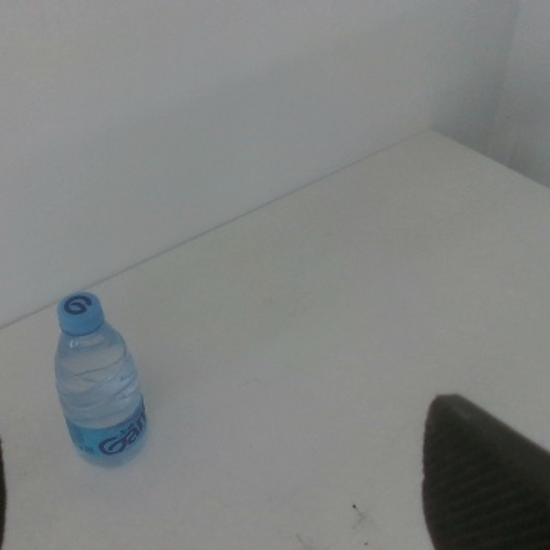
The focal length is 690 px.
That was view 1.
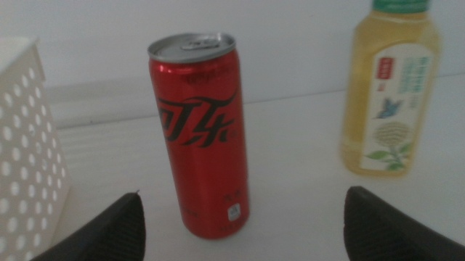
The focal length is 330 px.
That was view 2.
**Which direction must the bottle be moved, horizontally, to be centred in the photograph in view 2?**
left

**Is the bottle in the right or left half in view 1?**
left

